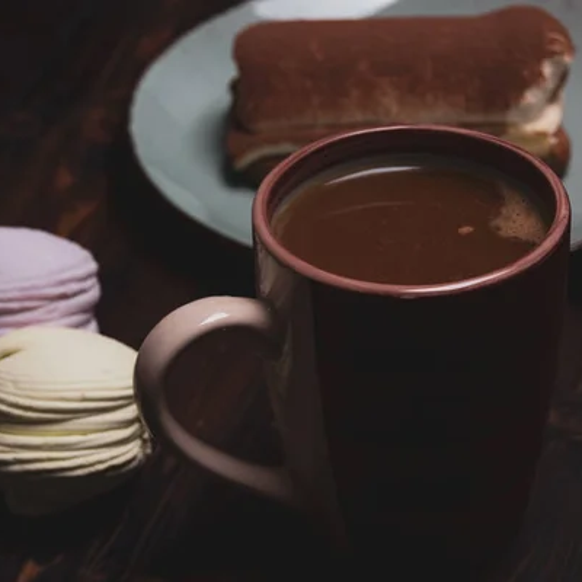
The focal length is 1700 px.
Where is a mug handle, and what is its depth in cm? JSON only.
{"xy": [162, 365], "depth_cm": 45.8}
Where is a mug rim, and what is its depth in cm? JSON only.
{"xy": [397, 288], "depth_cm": 43.0}
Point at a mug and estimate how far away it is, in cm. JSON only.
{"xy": [392, 370], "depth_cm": 44.3}
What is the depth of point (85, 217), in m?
0.671
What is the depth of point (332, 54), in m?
0.665
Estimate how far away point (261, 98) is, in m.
0.666
